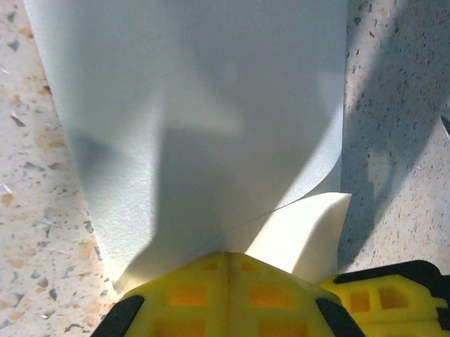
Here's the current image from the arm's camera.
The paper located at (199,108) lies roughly 0.054 metres from the fingertips.
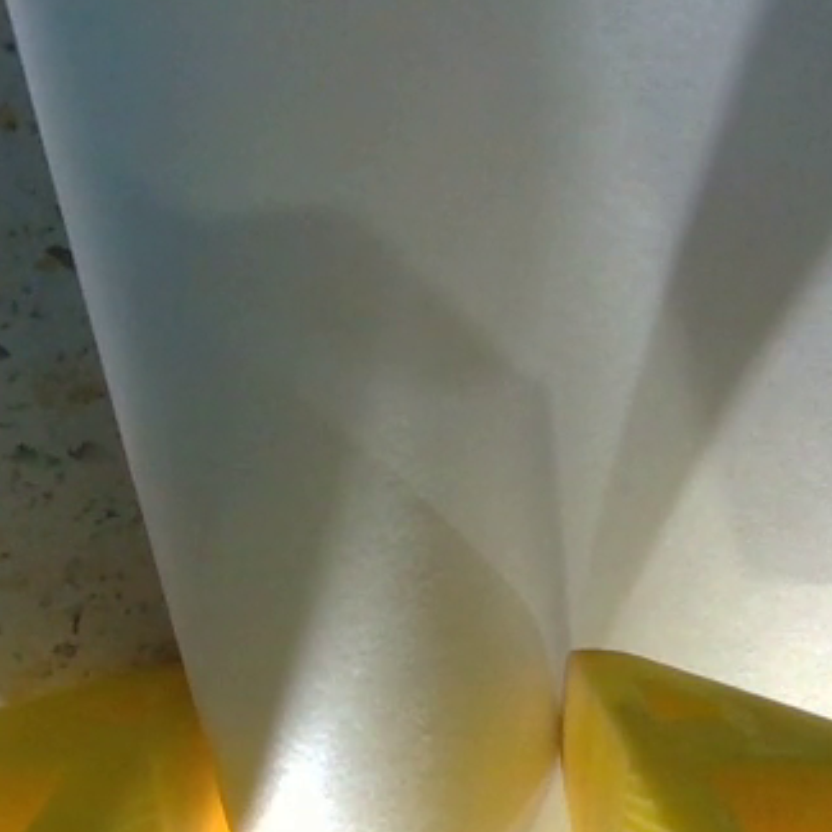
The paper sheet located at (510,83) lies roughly 0.057 metres from the fingertips.
